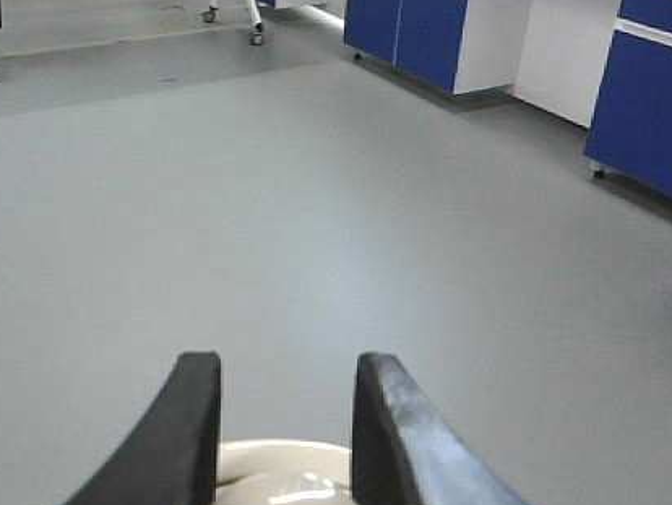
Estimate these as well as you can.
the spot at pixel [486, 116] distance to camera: 326.0 centimeters.
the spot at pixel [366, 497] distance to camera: 10.0 centimeters.
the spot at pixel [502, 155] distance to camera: 290.3 centimeters.
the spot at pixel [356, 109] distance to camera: 320.5 centimeters.
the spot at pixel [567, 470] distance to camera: 157.0 centimeters.
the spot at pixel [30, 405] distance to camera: 158.5 centimeters.
